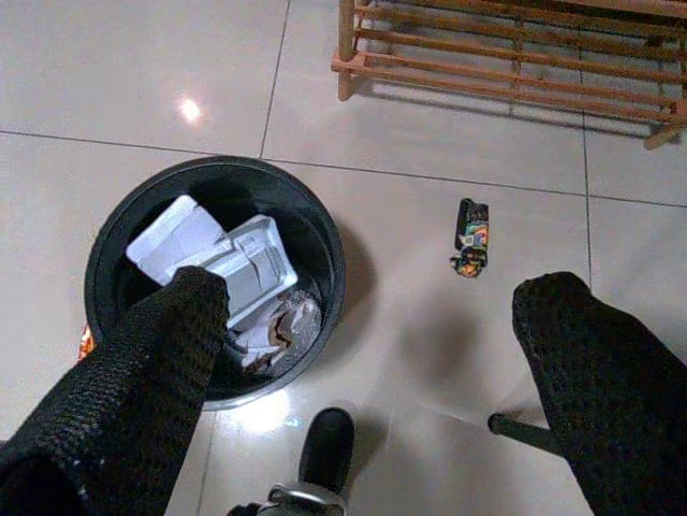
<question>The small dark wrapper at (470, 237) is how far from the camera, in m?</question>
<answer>~0.667m</answer>
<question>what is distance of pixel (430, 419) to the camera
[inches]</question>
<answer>~24.2in</answer>
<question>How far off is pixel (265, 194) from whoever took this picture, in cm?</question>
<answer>~50.0cm</answer>
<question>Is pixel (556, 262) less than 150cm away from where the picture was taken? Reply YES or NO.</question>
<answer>YES</answer>
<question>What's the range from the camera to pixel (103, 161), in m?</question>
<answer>~0.714m</answer>
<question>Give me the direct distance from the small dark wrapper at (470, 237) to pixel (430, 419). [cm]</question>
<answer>~27.8cm</answer>
